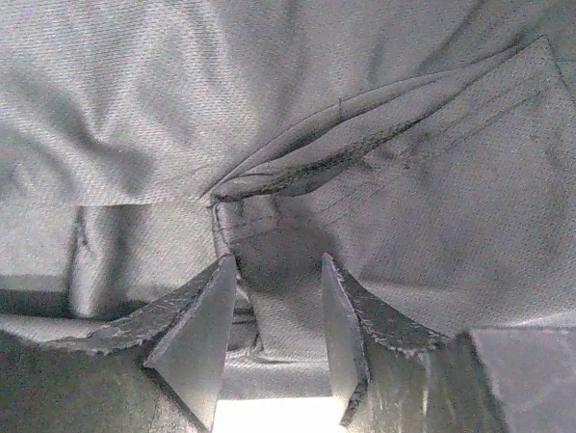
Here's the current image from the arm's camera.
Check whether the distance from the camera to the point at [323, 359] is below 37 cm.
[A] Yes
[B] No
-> A
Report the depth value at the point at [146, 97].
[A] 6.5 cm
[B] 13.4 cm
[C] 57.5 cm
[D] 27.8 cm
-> B
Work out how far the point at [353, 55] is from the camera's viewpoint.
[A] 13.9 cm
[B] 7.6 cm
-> A
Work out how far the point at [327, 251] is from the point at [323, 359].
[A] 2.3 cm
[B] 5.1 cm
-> B
